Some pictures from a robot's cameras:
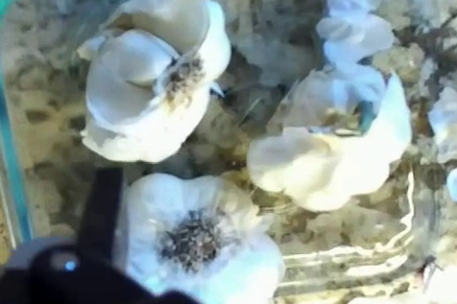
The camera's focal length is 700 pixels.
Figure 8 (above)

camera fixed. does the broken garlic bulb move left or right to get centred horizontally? right
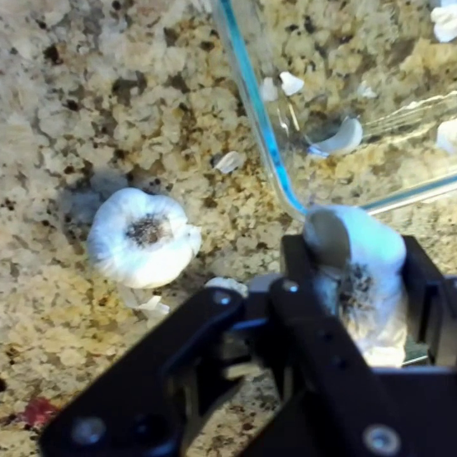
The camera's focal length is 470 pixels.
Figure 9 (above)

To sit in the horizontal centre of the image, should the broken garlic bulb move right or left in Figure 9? right
